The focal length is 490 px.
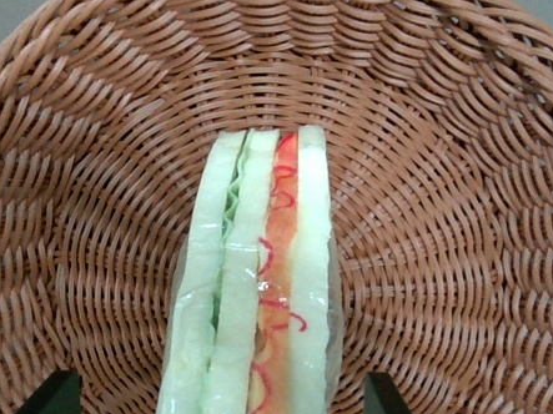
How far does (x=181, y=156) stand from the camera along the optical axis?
22.6cm

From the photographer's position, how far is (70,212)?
0.232 m

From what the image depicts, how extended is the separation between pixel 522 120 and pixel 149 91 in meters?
0.159

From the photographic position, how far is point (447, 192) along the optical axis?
0.731 feet

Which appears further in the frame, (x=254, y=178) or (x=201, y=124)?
(x=201, y=124)

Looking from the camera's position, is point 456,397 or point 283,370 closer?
point 283,370

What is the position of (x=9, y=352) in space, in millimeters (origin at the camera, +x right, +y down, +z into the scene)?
(-124, 67, 217)

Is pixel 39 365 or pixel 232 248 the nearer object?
pixel 232 248

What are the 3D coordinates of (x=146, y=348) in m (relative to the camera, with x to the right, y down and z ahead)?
(-0.063, 0.069, 0.232)

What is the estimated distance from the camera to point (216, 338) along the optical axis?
0.143 meters

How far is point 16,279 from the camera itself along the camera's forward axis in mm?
222

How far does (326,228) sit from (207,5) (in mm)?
102

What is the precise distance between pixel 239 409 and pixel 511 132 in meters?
0.151

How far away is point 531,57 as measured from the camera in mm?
173

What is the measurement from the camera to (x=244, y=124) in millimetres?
223

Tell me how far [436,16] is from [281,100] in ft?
0.237

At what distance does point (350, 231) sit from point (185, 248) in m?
0.086

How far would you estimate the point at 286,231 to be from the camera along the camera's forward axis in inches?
6.57

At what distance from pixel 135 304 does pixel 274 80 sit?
0.124 m

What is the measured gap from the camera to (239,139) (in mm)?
200

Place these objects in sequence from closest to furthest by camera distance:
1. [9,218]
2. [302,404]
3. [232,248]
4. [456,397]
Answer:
[302,404] < [232,248] < [9,218] < [456,397]

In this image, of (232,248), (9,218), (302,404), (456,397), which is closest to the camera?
(302,404)

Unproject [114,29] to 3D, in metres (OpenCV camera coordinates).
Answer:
(-0.064, -0.070, 0.190)
